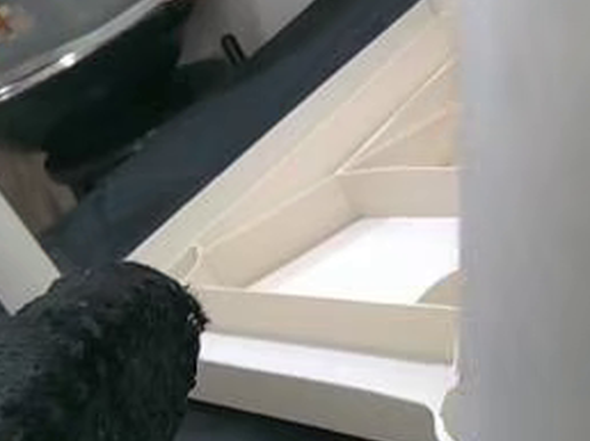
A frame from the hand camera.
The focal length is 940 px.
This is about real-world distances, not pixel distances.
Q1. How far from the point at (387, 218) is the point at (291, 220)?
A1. approx 55 mm

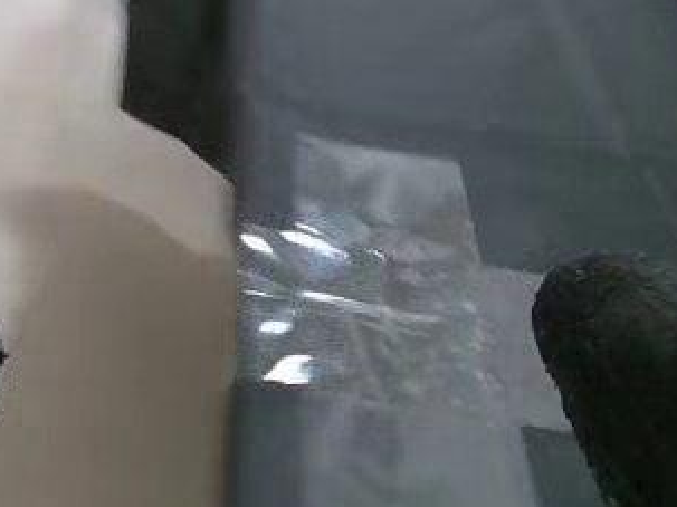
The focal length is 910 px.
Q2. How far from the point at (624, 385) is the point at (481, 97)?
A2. approx 326 mm

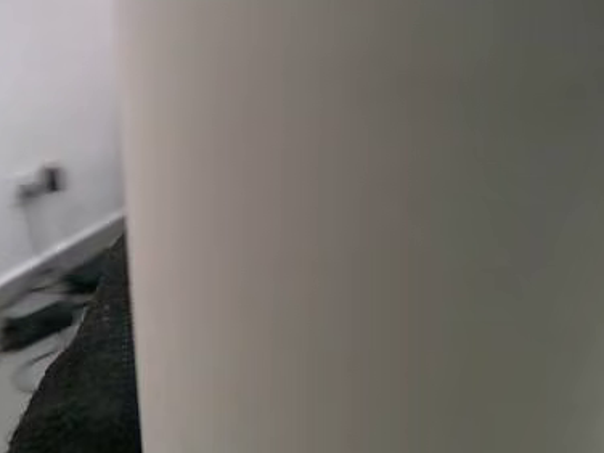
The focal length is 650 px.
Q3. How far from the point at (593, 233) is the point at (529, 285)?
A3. approx 6 mm

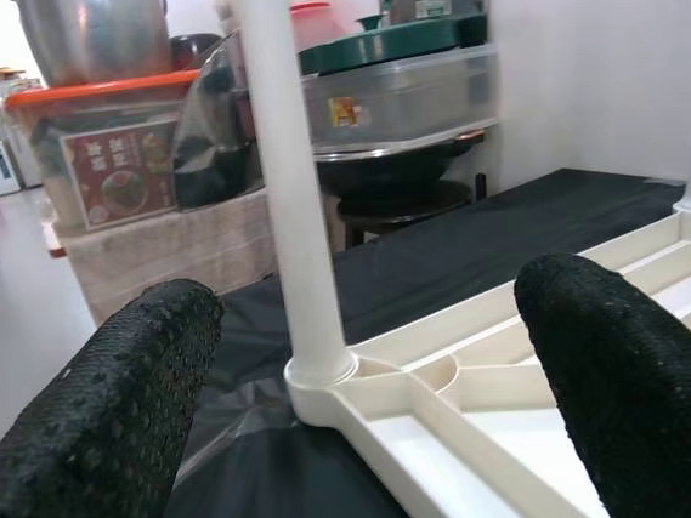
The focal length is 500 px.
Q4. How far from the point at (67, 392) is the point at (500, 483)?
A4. approx 246 mm

